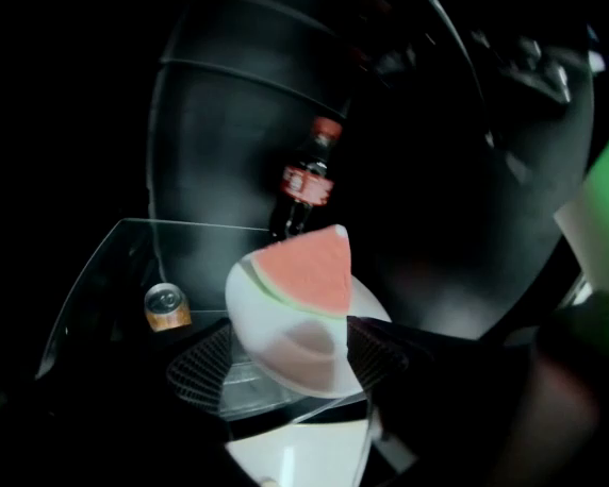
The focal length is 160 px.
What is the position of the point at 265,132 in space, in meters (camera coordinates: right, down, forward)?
(-0.055, -0.164, 0.204)

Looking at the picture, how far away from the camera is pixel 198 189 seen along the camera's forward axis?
20.1cm

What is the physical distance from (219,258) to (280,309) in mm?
203

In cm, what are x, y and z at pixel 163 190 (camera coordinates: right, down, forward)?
(-20.3, -7.7, 17.7)

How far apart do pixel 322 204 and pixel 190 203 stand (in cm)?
19.3

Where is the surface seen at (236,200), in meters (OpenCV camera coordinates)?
(-0.105, -0.068, 0.232)

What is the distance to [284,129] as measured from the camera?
0.695ft

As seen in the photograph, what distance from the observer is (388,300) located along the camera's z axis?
18.4 centimetres

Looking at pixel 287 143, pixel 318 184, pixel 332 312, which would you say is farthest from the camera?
pixel 287 143

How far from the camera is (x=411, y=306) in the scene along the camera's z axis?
16.0 cm

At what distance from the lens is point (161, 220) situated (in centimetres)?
19.3

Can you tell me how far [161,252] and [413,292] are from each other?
0.367 metres

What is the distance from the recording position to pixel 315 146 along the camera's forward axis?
165 millimetres

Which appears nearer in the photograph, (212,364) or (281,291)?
(212,364)

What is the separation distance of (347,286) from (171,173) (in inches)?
10.34

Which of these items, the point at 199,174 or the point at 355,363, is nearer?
the point at 355,363

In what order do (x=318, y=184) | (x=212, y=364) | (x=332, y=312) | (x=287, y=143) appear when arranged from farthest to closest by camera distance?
1. (x=287, y=143)
2. (x=318, y=184)
3. (x=332, y=312)
4. (x=212, y=364)

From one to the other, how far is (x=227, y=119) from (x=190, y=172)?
0.301ft

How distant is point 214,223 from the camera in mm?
231

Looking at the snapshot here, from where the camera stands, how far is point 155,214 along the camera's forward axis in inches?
7.30

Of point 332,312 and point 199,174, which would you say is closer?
point 332,312

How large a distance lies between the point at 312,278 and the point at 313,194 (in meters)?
0.098

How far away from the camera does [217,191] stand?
21.4cm
